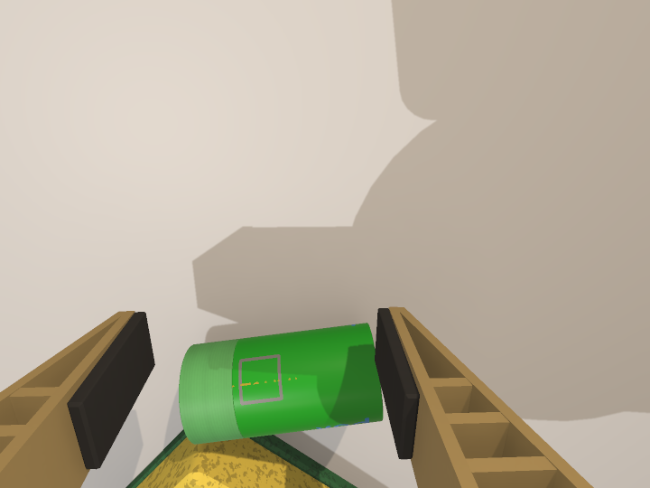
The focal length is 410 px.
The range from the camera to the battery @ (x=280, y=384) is 0.100m.
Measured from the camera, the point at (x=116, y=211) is 0.106m away.
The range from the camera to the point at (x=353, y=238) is 0.112m.
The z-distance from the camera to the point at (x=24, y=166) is 0.101m.
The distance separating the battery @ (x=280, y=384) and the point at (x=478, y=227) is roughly 0.067m.
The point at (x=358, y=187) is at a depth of 0.107m.
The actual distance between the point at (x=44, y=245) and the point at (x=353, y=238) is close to 0.083m.
